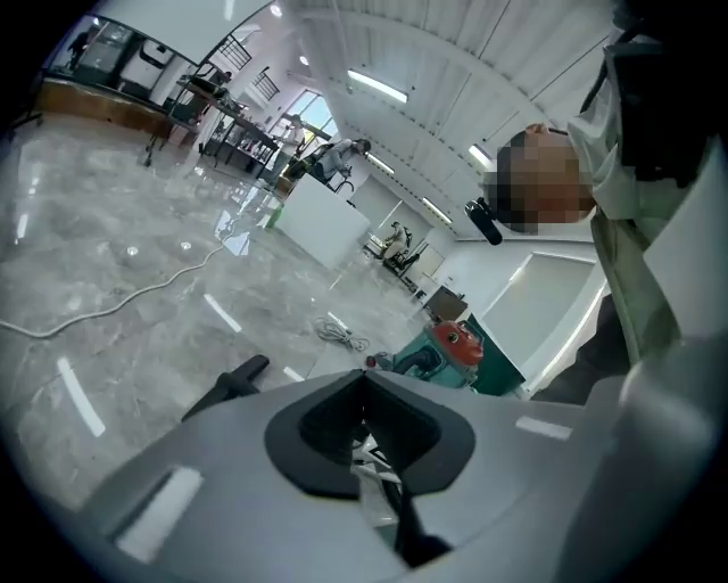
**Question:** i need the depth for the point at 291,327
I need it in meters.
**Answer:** 0.641 meters

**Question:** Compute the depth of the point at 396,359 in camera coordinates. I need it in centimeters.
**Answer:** 71.6 centimeters

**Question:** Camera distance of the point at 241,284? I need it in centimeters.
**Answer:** 62.0 centimeters

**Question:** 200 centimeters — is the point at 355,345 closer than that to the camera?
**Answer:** yes

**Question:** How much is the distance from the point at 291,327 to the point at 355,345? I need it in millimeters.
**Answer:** 324 millimeters

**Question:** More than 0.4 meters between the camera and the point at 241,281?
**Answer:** yes

